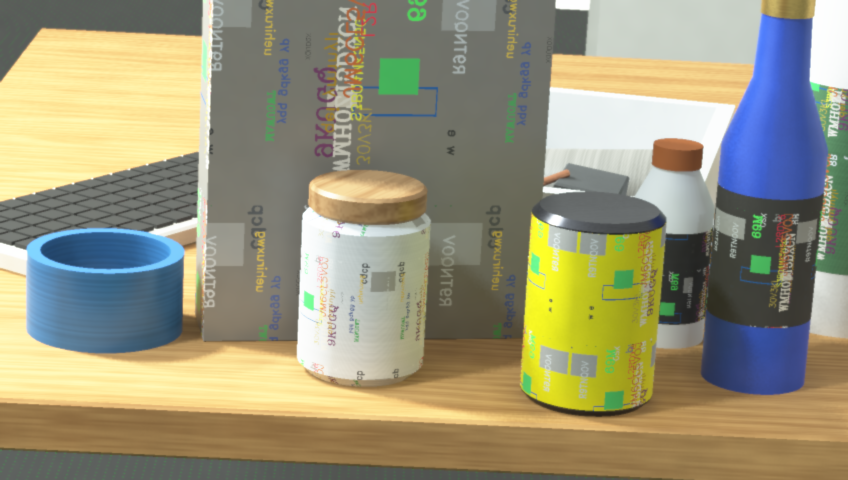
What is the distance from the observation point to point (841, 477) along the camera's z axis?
128.8 centimetres

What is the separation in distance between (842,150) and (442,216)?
9.72 inches

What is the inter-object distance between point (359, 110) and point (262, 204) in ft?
0.26

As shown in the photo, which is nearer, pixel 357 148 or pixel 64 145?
pixel 357 148

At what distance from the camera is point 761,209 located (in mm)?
1314

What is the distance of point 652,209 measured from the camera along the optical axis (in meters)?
1.30

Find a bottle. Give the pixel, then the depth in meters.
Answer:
(768, 216), 1.314 meters

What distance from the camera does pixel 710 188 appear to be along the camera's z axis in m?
1.56

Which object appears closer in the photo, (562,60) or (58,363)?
(58,363)

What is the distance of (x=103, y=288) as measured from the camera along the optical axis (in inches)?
52.76

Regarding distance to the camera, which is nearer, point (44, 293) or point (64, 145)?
point (44, 293)

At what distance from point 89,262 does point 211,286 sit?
0.09 metres

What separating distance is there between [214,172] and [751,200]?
0.30m

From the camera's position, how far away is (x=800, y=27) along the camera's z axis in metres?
1.30

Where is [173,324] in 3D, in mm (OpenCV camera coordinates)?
(-146, 49, 1376)

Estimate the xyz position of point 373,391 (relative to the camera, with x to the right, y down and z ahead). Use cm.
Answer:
(-2.8, 8.4, 131.4)

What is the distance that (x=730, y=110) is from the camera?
5.593 ft

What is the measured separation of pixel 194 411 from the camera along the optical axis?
4.181 feet
